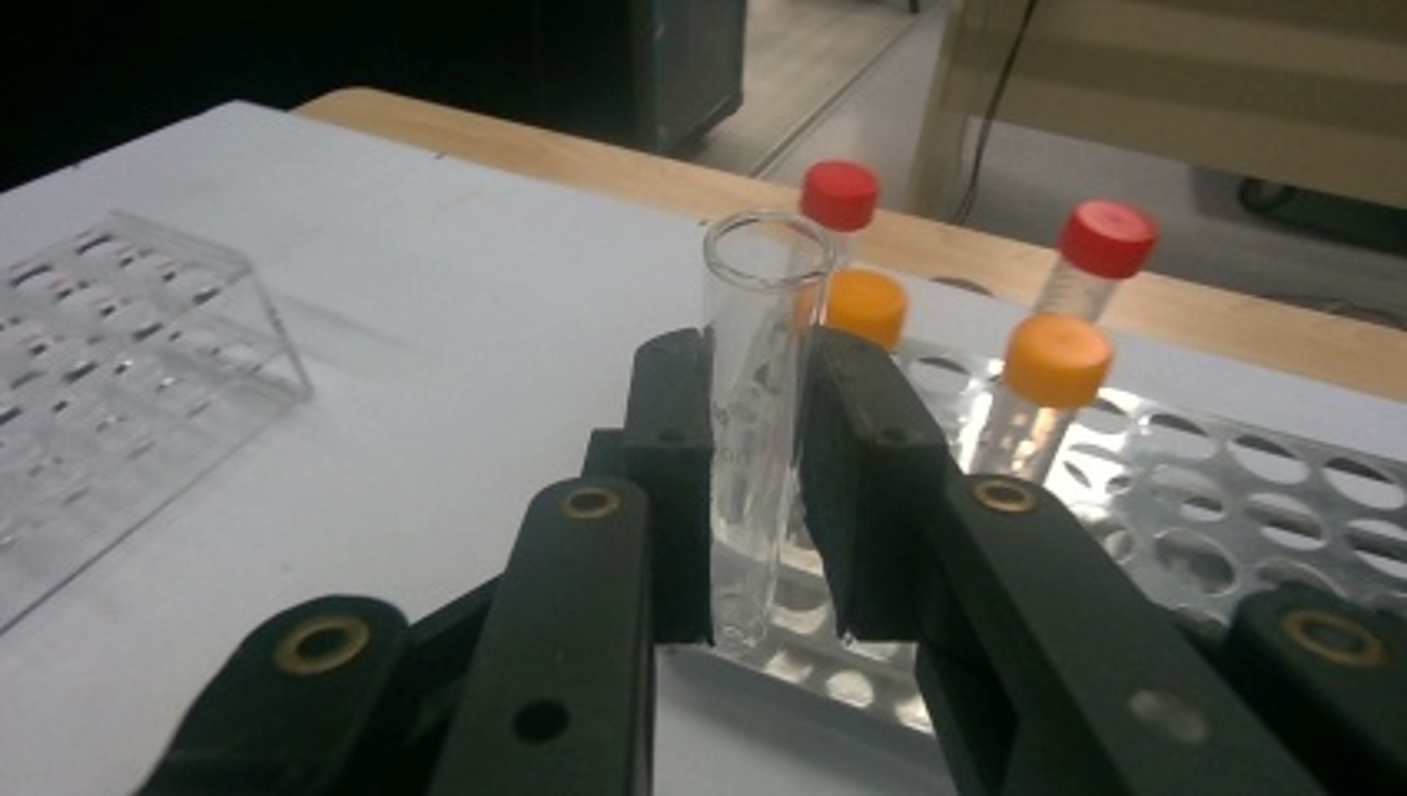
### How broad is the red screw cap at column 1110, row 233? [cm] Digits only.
2.0

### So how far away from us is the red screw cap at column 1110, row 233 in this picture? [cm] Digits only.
17.5

